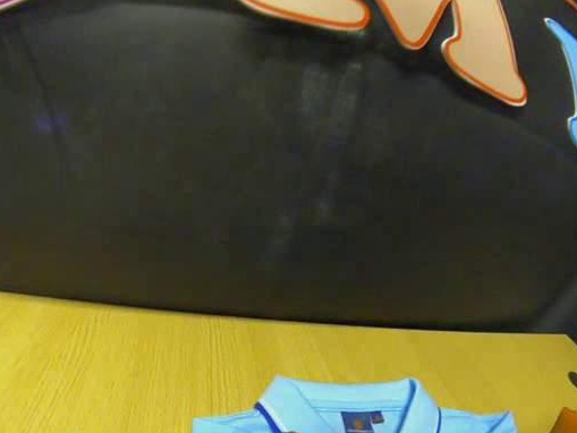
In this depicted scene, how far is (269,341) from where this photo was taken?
312mm

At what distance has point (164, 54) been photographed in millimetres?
256

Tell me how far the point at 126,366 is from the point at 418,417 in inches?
9.62

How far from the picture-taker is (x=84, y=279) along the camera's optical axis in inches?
11.42

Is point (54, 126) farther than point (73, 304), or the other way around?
point (73, 304)

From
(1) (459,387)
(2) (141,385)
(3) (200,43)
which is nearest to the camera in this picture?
(2) (141,385)

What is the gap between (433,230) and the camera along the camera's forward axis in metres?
0.357

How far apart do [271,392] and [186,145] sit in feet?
0.750

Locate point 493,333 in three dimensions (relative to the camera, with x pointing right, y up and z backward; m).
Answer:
(0.293, -0.154, -0.420)

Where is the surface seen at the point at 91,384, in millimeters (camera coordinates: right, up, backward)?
(-142, -137, -208)

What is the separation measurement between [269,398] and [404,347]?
18.0 centimetres

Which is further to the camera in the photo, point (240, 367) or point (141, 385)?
point (240, 367)

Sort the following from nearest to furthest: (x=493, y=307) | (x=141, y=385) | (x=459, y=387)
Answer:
(x=141, y=385) < (x=459, y=387) < (x=493, y=307)

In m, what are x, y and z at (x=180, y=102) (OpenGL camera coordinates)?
(-0.079, 0.107, -0.272)

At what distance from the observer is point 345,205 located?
0.330 m

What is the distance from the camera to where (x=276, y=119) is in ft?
0.971

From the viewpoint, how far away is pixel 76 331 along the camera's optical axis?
0.845ft

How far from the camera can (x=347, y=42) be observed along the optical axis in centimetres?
29.2

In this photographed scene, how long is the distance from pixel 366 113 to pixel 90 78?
232mm

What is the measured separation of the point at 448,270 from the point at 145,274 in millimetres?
315

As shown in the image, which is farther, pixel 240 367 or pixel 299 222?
pixel 299 222

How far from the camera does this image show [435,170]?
0.342 meters

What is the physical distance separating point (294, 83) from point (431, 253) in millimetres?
228
